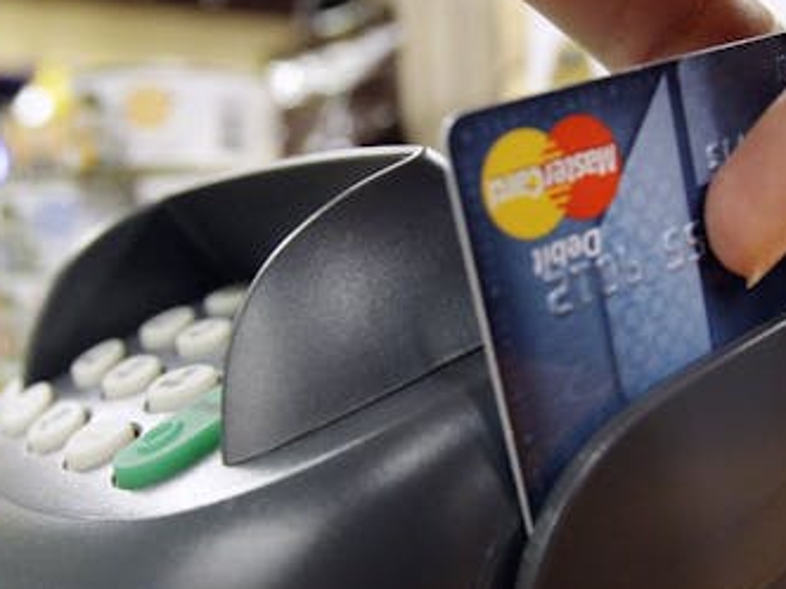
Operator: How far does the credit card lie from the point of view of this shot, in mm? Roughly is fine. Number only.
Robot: 173
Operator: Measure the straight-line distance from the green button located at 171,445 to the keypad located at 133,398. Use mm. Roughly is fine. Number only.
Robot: 33
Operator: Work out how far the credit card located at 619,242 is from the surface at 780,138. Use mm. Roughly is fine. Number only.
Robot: 23
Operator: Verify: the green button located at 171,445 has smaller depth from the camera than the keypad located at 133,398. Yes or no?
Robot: Yes
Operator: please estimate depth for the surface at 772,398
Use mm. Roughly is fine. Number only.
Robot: 184
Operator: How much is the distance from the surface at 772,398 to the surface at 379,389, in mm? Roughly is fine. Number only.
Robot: 51
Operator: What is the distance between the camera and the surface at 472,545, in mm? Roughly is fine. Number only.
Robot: 168
